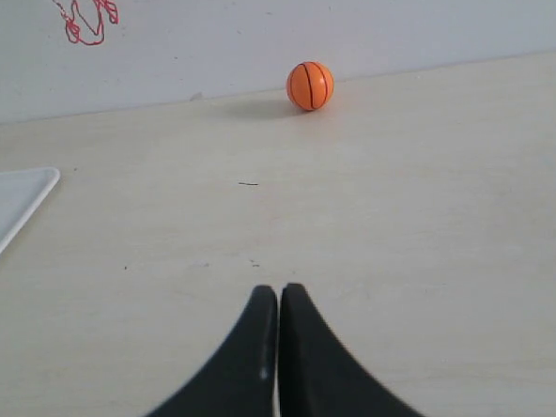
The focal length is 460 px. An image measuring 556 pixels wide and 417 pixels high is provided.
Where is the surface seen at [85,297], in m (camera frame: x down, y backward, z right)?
(0.072, -0.382, -0.156)

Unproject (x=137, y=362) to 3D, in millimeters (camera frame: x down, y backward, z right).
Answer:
(104, -319, -95)

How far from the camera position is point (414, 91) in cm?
59.1

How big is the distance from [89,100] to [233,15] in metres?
0.267

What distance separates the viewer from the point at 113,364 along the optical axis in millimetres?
322

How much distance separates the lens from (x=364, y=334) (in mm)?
302

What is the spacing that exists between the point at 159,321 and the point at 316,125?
1.014 feet

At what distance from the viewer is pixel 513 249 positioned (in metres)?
0.338

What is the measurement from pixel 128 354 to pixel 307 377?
28.1cm

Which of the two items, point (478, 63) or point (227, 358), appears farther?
point (478, 63)

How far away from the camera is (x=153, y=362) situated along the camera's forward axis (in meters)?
0.317

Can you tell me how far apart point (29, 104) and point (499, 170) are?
2.226 ft

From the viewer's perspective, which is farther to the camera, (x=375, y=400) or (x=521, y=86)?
(x=521, y=86)

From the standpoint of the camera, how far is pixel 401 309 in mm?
313

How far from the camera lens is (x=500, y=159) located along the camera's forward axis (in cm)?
43.1

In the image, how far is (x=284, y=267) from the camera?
1.201ft

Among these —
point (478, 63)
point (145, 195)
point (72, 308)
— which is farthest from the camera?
point (478, 63)

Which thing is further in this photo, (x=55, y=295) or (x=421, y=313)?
(x=55, y=295)

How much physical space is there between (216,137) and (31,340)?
31.1 cm

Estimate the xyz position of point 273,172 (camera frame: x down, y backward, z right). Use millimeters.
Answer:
(-38, -482, -4)

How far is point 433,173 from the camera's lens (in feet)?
1.419

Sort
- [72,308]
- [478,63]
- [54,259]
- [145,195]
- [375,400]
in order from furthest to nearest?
[478,63] → [145,195] → [54,259] → [72,308] → [375,400]

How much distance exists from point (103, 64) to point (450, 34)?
19.19 inches
